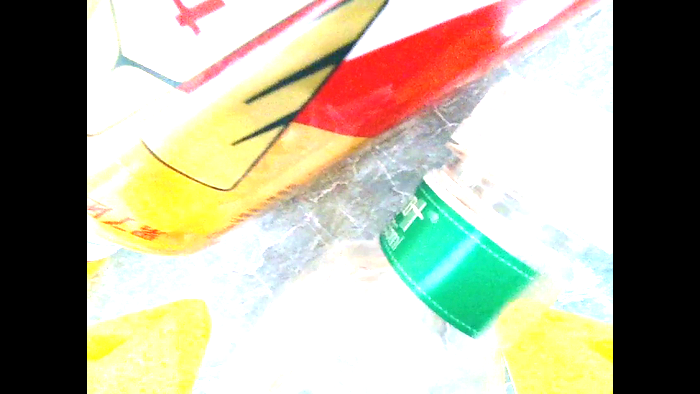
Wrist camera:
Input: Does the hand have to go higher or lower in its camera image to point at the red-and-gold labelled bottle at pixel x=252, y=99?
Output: up
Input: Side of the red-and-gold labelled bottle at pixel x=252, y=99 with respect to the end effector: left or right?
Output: left
